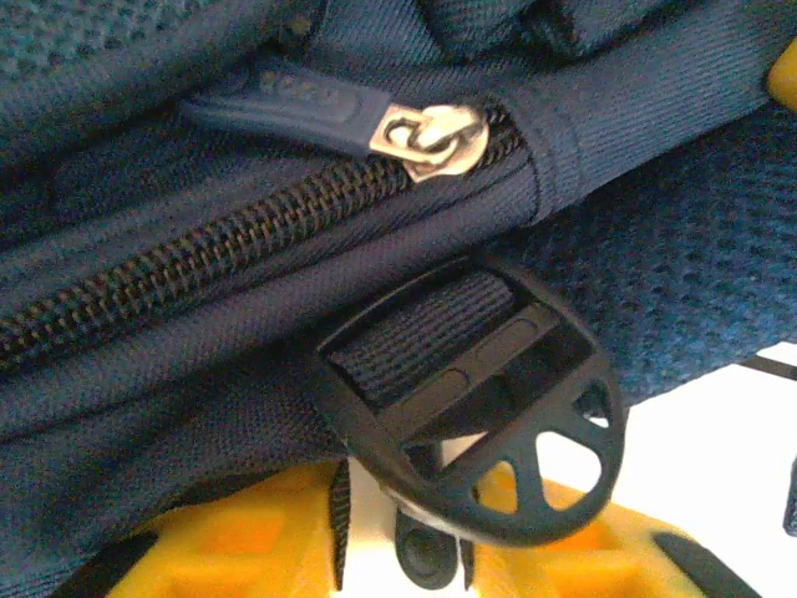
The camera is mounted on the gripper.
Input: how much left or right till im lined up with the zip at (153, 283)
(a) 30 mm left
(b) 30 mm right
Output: (a) 30 mm left
